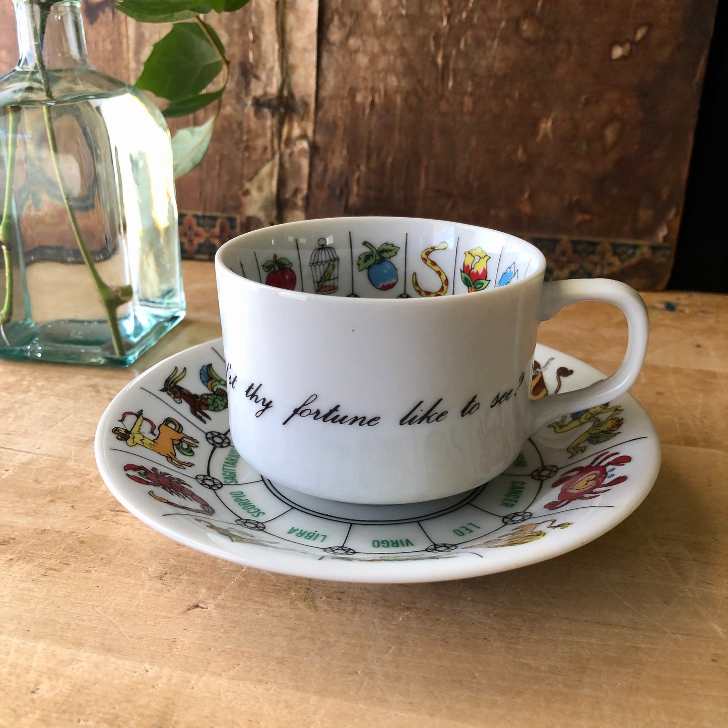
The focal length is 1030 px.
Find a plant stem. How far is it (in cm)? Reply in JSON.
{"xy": [101, 287], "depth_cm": 36.0}
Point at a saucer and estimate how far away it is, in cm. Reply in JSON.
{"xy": [371, 540], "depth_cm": 24.9}
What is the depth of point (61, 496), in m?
0.277
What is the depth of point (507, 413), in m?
0.255
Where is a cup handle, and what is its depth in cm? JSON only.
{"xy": [628, 362], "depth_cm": 26.8}
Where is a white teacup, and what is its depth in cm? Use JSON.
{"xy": [395, 353], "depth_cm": 23.5}
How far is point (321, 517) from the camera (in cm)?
25.9
